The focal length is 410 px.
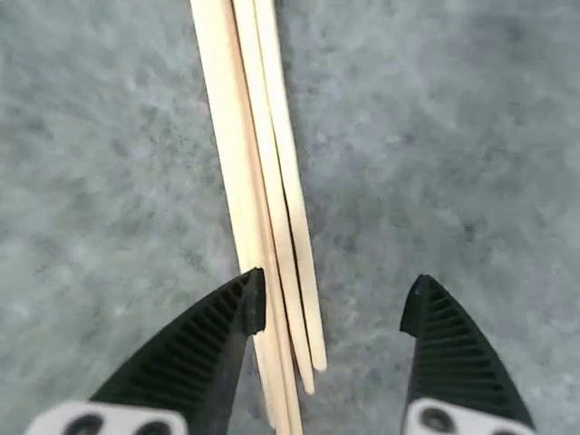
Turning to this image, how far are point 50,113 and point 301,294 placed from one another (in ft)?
0.34

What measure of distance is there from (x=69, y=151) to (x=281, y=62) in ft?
0.24

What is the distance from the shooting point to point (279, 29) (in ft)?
0.41

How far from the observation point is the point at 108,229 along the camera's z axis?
0.14 metres

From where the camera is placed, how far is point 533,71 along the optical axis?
13.9 cm

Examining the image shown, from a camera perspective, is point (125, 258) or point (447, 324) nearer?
point (447, 324)

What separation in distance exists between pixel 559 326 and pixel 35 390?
214 millimetres

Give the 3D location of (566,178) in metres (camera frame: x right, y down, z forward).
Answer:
(0.105, -0.015, 0.153)

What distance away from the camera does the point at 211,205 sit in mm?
139

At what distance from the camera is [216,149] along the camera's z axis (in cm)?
13.4

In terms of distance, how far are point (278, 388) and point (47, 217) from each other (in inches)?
4.09

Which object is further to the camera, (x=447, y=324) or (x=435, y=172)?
(x=435, y=172)

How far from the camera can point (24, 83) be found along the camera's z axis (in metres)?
0.12

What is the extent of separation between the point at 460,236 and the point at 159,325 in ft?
0.38

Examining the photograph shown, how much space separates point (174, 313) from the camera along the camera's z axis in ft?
0.50

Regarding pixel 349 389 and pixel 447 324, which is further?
pixel 349 389

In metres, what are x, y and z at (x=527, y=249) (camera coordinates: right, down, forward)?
(0.095, 0.012, 0.161)

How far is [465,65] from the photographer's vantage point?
0.443ft

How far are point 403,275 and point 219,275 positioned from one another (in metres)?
0.07

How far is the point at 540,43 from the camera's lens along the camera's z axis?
13.7cm

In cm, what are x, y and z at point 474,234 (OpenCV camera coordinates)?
(7.2, 0.6, 15.5)
